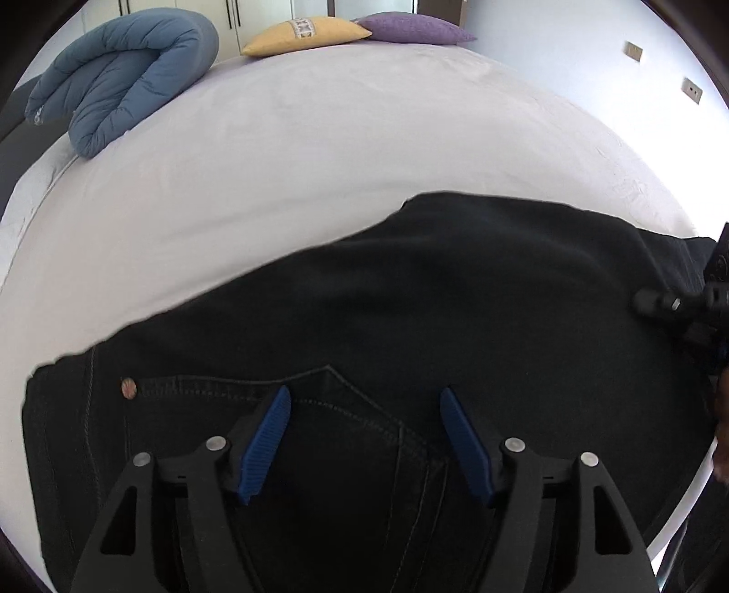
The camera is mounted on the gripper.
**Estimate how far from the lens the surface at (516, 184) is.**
Looks like 20.2 cm.

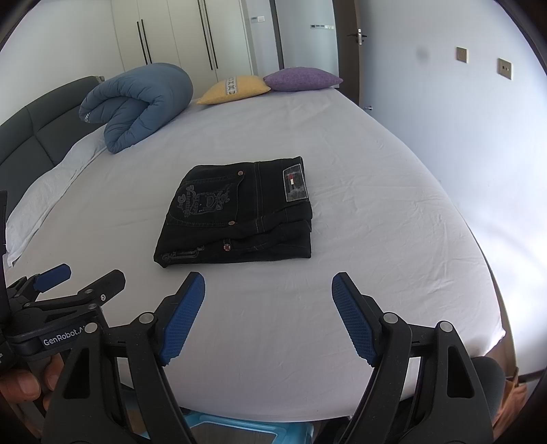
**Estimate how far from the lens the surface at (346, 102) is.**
Looks like 77.4 cm.

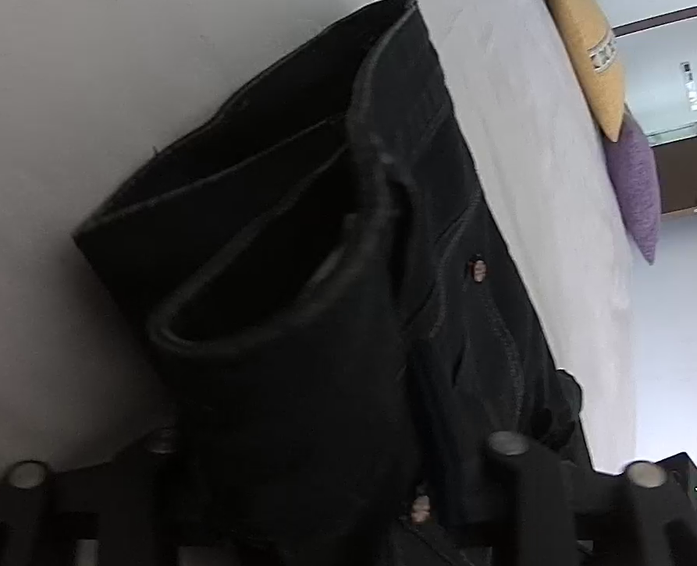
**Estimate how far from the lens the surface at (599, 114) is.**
Looks like 102.4 cm.

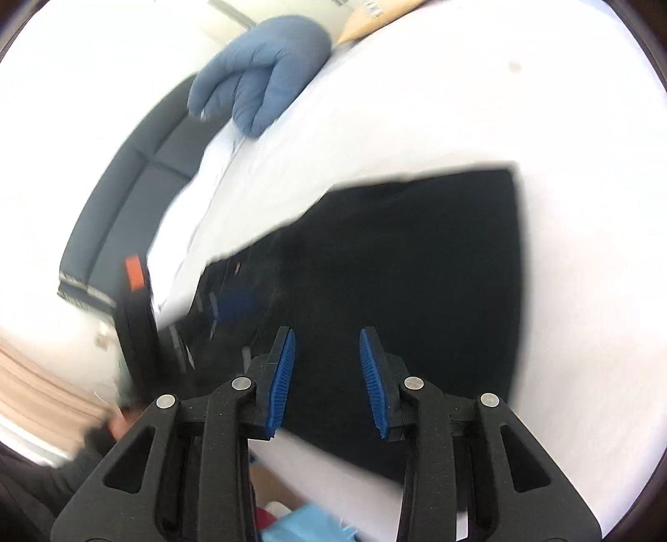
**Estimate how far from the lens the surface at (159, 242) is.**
Looks like 116.7 cm.

